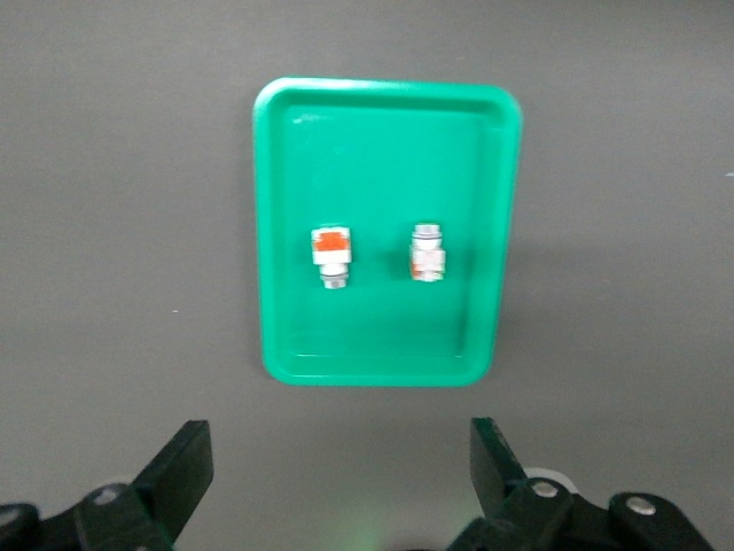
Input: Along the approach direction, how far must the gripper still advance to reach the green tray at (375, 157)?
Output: around 32.3 centimetres
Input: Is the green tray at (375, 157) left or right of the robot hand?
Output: right
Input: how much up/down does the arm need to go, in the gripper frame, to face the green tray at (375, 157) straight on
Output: up: 16.5 centimetres
